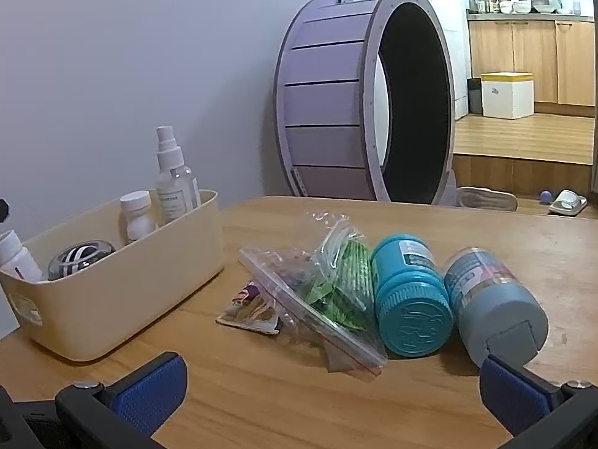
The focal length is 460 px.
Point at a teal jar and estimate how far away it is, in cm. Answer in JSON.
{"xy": [413, 309], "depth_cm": 26.2}
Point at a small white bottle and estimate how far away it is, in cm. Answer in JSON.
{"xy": [178, 192], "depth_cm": 38.0}
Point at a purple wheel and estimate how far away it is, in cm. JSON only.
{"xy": [335, 43], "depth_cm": 112.7}
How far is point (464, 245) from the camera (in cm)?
41.4
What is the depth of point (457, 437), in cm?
21.1
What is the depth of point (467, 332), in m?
0.243
